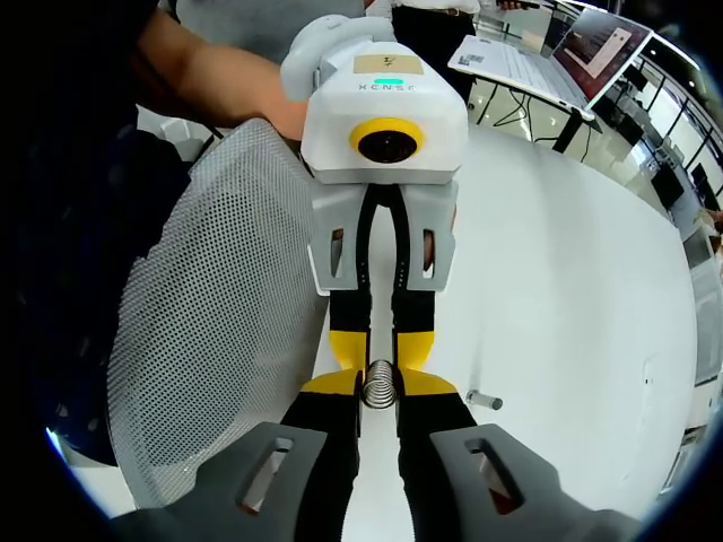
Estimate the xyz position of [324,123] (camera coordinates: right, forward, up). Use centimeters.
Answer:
(-1.7, 7.5, 5.2)

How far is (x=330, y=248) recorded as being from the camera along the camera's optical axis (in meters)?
0.128

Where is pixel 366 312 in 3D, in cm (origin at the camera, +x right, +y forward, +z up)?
(-0.2, 12.9, -2.5)

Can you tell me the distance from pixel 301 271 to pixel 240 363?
0.403 feet

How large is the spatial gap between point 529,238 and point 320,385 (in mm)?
326

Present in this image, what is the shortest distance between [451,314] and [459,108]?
0.717 ft

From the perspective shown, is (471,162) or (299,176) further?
(471,162)

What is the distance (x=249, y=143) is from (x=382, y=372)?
0.650ft

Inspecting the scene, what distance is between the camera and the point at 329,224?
0.128 metres

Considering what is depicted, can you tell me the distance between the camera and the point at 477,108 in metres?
1.649

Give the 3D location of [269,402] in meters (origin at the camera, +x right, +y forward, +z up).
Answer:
(-0.111, 0.216, -0.150)

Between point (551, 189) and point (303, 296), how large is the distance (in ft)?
1.455

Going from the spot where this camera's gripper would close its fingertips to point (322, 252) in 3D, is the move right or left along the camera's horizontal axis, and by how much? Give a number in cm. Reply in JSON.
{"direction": "left", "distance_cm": 3.0}

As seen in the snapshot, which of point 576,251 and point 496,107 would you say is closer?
point 576,251

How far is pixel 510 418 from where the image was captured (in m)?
0.194

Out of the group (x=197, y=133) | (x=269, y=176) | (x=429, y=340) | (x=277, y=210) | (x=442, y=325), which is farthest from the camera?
(x=197, y=133)

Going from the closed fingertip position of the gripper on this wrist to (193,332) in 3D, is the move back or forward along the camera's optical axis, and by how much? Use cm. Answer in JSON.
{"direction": "forward", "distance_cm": 3.0}

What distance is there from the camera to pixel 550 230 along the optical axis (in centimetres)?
28.9

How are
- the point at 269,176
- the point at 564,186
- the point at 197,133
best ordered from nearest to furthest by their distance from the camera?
the point at 269,176, the point at 564,186, the point at 197,133

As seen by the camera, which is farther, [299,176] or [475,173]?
[475,173]

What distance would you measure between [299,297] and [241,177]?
14.7cm

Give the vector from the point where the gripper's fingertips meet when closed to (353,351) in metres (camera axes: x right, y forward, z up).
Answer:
(-0.014, 0.002, 0.014)

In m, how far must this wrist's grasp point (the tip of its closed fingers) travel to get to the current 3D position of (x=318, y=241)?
0.082

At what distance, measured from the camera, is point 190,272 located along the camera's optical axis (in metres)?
0.152

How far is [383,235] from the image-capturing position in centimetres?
29.1

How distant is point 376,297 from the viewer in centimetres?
26.0

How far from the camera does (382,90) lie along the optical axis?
0.063 metres
